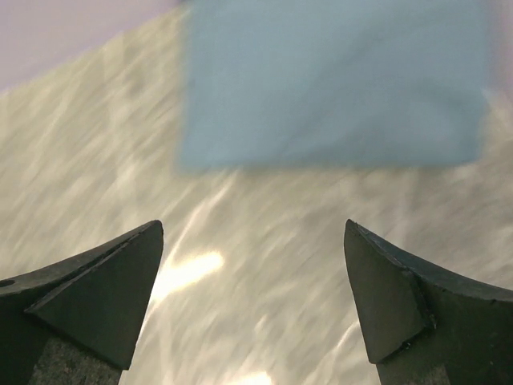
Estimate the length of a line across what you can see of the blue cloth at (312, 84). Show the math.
Physical span ≈ 30.7 cm
Opposite edges: (187, 84), (486, 84)
Span in pixels = 486 - 187 = 299 px
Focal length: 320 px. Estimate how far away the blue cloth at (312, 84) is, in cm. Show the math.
Distance from the camera = focal length * physical span / span in pixels = 320 * 30.7 / 299 = 32.9 cm
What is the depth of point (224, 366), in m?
0.29
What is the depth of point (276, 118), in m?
0.32
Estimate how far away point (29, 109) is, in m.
0.35
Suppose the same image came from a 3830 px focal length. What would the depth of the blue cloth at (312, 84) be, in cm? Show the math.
Distance from the camera = focal length * physical span / span in pixels = 3830 * 30.7 / 299 = 393.2 cm
